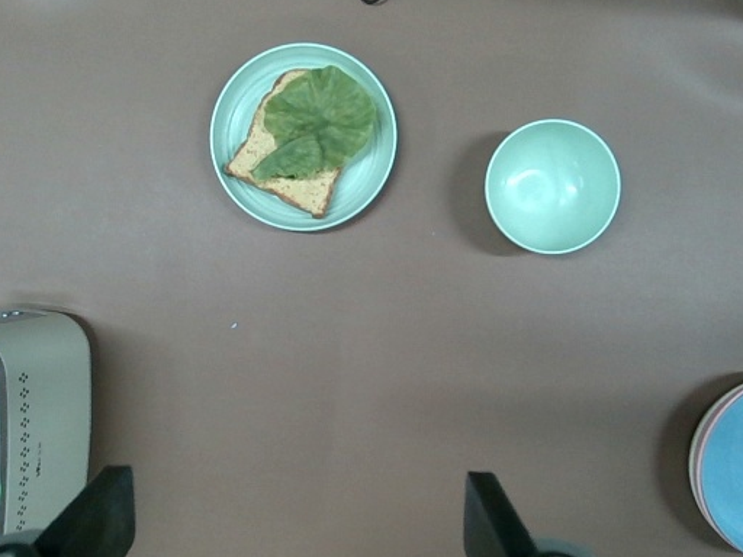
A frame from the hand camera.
Prompt: How much is the width of the light blue plate at (364, 177)?
A. 40.2 centimetres
B. 19.9 centimetres
Response: B.

Prompt: What's the z-distance of the light blue plate at (364, 177) from the camera?
A. 60.9 centimetres
B. 17.3 centimetres
C. 32.4 centimetres
D. 9.2 centimetres
Response: A.

